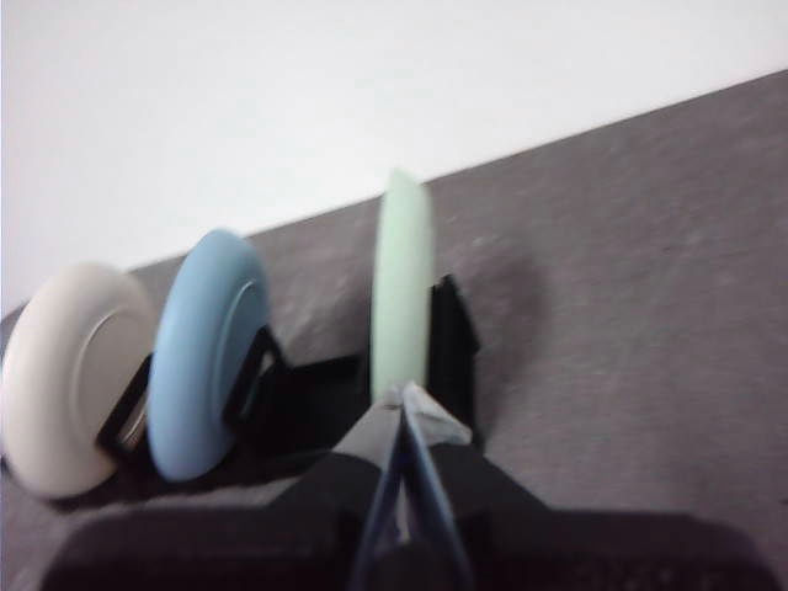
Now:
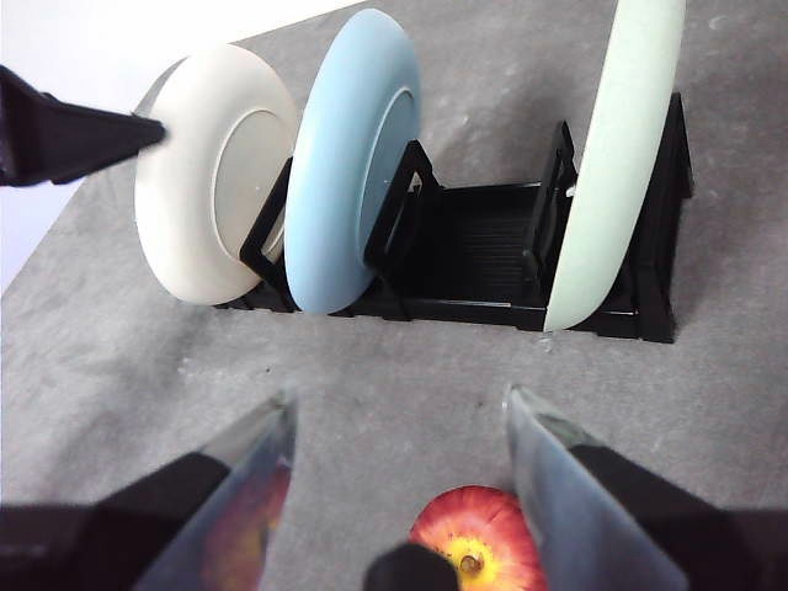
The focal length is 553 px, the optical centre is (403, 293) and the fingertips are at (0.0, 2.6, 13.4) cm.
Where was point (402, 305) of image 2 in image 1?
[260, 469]
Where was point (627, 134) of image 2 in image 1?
[402, 277]
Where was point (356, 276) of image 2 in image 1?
[215, 440]
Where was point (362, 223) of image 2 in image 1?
[219, 391]
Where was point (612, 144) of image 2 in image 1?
[393, 283]
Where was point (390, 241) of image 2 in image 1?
[246, 409]
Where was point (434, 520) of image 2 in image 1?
out of view
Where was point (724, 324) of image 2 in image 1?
[514, 433]
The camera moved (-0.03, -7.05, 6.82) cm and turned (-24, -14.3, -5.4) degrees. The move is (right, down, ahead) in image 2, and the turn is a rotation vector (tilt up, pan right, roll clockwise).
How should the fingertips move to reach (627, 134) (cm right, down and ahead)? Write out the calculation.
In image 1: (402, 277)
Lens distortion: small
Without the rotation = (402, 277) rotated by (24, 14.3, 5.4) degrees = (567, 29)
Disparity in y = 29 - 134 = -105 px
Pixels from centre = 29 - 293 = -264 px
Depth = (focal length × move down - pixels from centre × move ahead) / disparity = (553 × (-7.05) - (-264) × 6.82) / (-105) = (-3898.65 - (-1800.48)) / (-105) = -2098.17 / (-105) = 20.0 cm
Right of the camera = (x - centre x) × depth / focal length = (627 - 403) × 20.0 / 553 = 8.1 cm
Down from the camera = (y - centre y) × depth / focal length = (134 - 293) × 20.0 / 553 = -5.8 cm
Offset = (right, down, depth) - fingertips = (8.1, -5.8, 20.0) - (0.0, 2.6, 13.4) = (8.1, -8.4, 6.6) cm
Is that point where the fingertips would close? no
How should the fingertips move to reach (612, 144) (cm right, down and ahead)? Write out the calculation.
In image 1: (393, 283)
Lens distortion: small
Without the rotation = (393, 283) rotated by (24, 14.3, 5.4) degrees = (555, 36)
Disparity in y = 36 - 144 = -108 px
Pixels from centre = 36 - 293 = -257 px
Depth = (focal length × move down - pixels from centre × move ahead) / disparity = (553 × (-7.05) - (-257) × 6.82) / (-108) = (-3898.65 - (-1752.74)) / (-108) = -2145.91 / (-108) = 19.9 cm
Right of the camera = (x - centre x) × depth / focal length = (612 - 403) × 19.9 / 553 = 7.5 cm
Down from the camera = (y - centre y) × depth / focal length = (144 - 293) × 19.9 / 553 = -5.4 cm
Offset = (right, down, depth) - fingertips = (7.5, -5.4, 19.9) - (0.0, 2.6, 13.4) = (7.5, -8.0, 6.5) cm
Is that point where the fingertips would close? no
